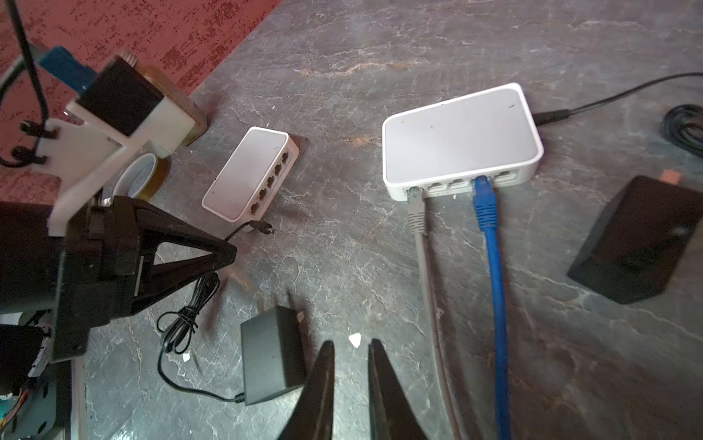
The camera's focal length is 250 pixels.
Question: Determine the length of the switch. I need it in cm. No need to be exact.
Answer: 10 cm

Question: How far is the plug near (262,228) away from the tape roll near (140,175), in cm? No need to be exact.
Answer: 27 cm

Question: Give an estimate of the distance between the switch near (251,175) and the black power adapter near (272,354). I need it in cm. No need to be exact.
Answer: 16 cm

